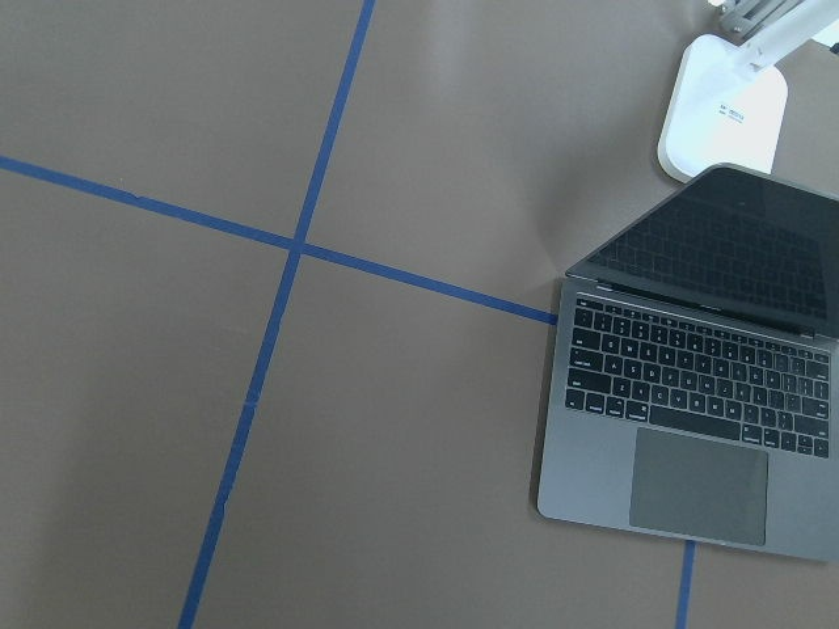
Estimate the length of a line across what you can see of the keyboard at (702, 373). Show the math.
True size ≈ 10.3 cm
Opposite edges: (691, 431), (712, 327)
Size in pixels = sqrt((712 - 691)^2 + (431 - 327)^2) = 106 px
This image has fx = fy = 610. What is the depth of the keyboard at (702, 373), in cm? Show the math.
Depth = focal length * true size / size in pixels = 610 * 10.3 / 106 = 59.3 cm
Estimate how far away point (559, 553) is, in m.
0.517
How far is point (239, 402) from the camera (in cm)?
48.6
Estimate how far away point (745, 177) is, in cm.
37.0
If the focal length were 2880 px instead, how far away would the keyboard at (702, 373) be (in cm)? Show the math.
Depth = focal length * true size / size in pixels = 2880 * 10.3 / 106 = 279.8 cm
